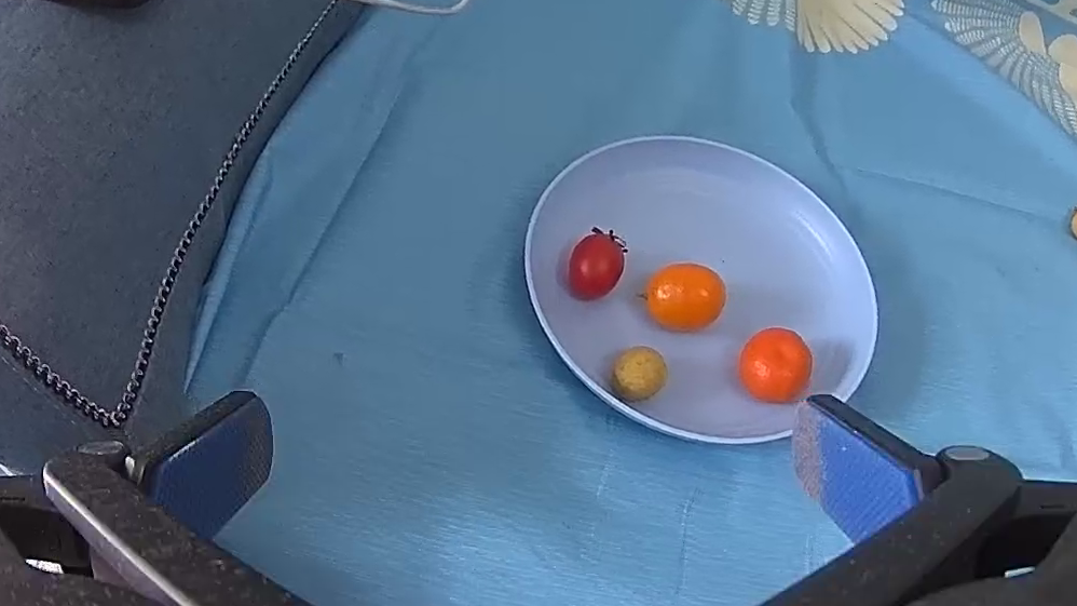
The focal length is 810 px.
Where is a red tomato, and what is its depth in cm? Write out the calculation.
Position in the image: (599, 257)
Endpoints: (579, 297), (611, 233)
Size in pixels = sqrt((611 - 579)^2 + (297 - 233)^2) = 72 px
Physical size: about 3.6 cm
Depth = focal length * physical size / size in pixels = 810 * 3.6 / 72 = 40.5 cm
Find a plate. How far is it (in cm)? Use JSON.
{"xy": [682, 199], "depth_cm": 45.9}
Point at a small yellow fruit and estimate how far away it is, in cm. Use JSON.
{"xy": [641, 374], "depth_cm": 36.5}
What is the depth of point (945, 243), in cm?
47.7
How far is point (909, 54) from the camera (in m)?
0.595
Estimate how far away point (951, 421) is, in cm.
39.0
